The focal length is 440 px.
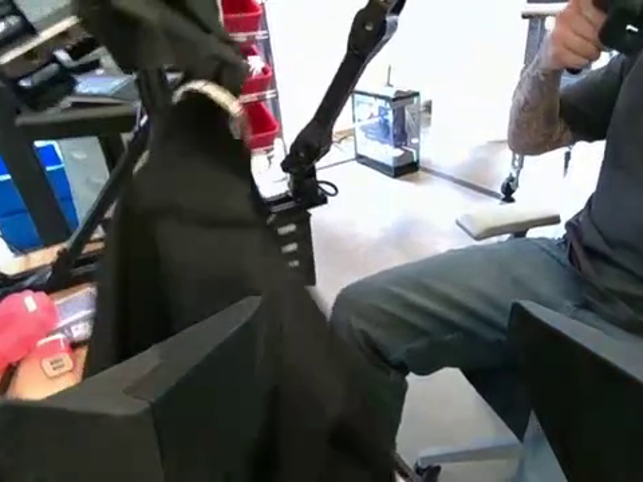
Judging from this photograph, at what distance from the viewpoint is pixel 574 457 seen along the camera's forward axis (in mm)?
78

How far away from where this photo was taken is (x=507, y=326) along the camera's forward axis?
67.7cm

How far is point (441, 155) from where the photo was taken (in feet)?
9.877

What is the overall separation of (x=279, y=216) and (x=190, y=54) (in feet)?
2.027

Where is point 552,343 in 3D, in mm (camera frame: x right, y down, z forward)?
(46, 21, 84)

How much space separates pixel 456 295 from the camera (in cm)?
72.7

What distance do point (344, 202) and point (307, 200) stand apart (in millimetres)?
1584

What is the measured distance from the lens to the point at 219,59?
0.837 ft

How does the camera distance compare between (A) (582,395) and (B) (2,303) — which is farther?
(B) (2,303)

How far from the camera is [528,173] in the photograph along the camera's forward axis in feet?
8.107

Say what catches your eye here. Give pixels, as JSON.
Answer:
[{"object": "silver ring", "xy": [213, 93]}]

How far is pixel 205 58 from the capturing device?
253mm

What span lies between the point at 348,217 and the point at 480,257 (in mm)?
1535

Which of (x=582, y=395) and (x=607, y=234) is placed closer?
(x=582, y=395)

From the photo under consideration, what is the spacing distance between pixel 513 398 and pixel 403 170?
2.262m

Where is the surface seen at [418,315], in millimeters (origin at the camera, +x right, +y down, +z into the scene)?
(168, 128, 738)

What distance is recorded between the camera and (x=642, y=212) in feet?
1.969

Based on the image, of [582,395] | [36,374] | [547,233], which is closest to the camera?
[582,395]
